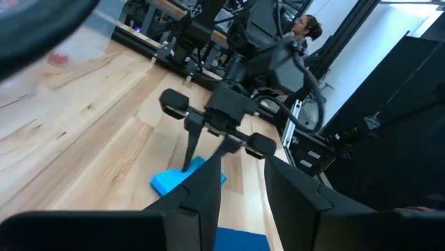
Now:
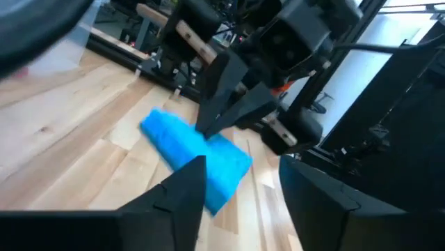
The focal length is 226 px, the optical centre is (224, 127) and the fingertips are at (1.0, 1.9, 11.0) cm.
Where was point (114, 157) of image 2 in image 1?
[144, 131]
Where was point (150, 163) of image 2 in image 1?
[172, 137]
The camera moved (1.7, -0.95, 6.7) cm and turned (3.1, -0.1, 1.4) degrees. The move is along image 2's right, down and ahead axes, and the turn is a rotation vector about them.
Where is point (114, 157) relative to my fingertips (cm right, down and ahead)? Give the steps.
Same point in image 1: (144, 131)
Lens distortion: small
Corrected for the turn = (144, 131) rotated by (-3.1, 0.1, -1.4) degrees = (145, 145)
Parallax in x = 145 - 114 = 31 px
Pixels from centre = 145 - 224 = -79 px
Depth = (focal length × move right - pixels from centre × move ahead) / parallax = (226 × 1.7 - (-79) × 6.7) / 31 = (384.2 - (-529.3)) / 31 = 913.5 / 31 = 29.5 cm
Right of the camera = (x - centre x) × depth / focal length = (114 - 224) × 29.5 / 226 = -14.4 cm
Down from the camera = (y - centre y) × depth / focal length = (157 - 127) × 29.5 / 226 = 3.9 cm
From the fingertips = (right, down, depth) - fingertips = (-14.4, 3.9, 29.5) - (1.0, 1.9, 11.0) = (-15.4, 2.0, 18.5) cm
Between the fingers? no
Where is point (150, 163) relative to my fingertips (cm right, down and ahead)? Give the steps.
Same point in image 1: (172, 137)
Lens distortion: small
Corrected for the turn = (172, 137) rotated by (-3.1, 0.1, -1.4) degrees = (173, 151)
Parallax in x = 173 - 150 = 23 px
Pixels from centre = 173 - 224 = -51 px
Depth = (focal length × move right - pixels from centre × move ahead) / parallax = (226 × 1.7 - (-51) × 6.7) / 23 = (384.2 - (-341.7)) / 23 = 725.9 / 23 = 31.6 cm
Right of the camera = (x - centre x) × depth / focal length = (150 - 224) × 31.6 / 226 = -10.3 cm
Down from the camera = (y - centre y) × depth / focal length = (163 - 127) × 31.6 / 226 = 5.0 cm
From the fingertips = (right, down, depth) - fingertips = (-10.3, 5.0, 31.6) - (1.0, 1.9, 11.0) = (-11.3, 3.1, 20.6) cm
Between the fingers? no
